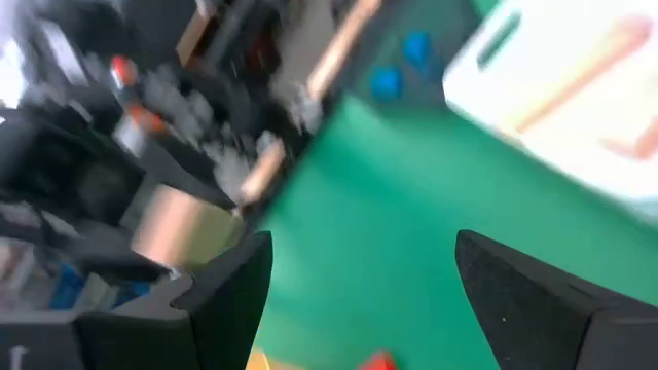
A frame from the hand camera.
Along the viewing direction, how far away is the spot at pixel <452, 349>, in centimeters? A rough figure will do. ~29 centimeters.
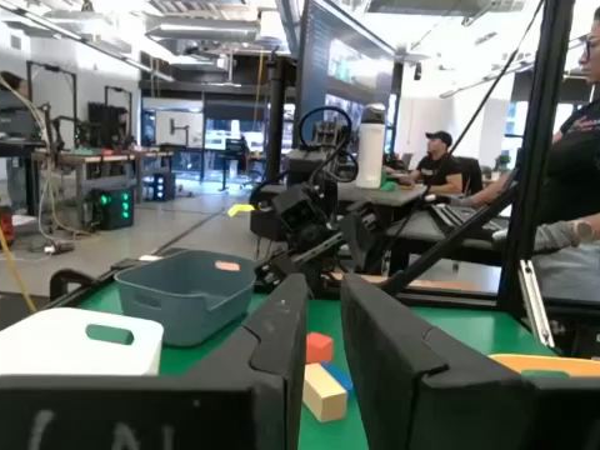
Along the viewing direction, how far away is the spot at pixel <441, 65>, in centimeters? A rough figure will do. ~482 centimeters.
